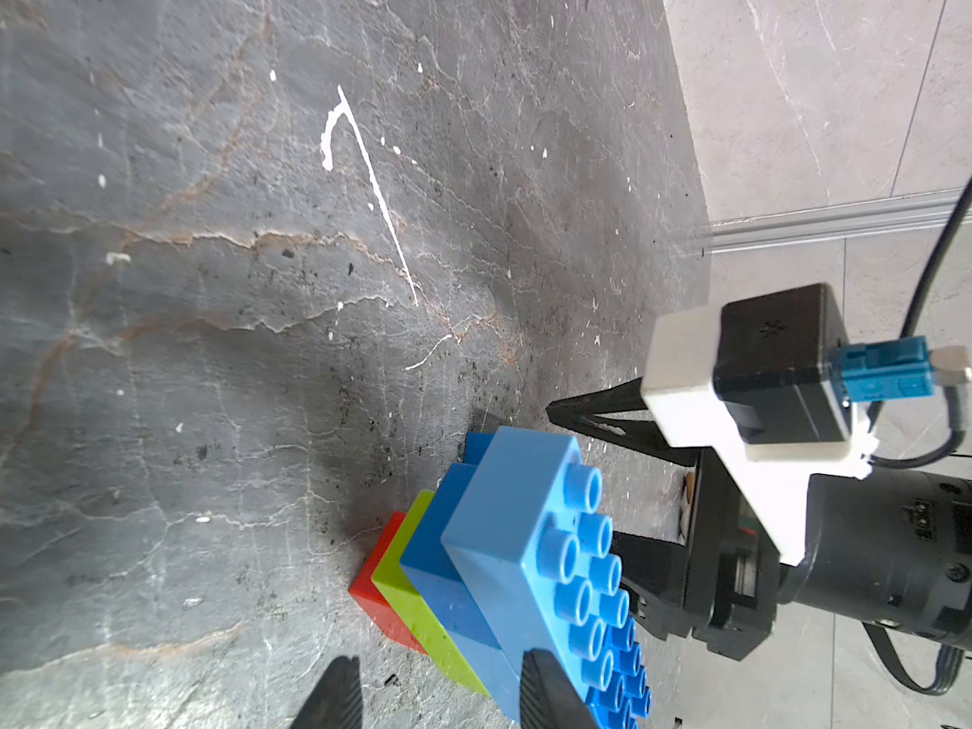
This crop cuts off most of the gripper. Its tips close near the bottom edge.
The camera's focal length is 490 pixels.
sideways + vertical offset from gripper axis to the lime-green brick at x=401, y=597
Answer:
left 1.1 cm; down 2.0 cm
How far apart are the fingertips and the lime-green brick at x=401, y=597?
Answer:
around 4.7 cm
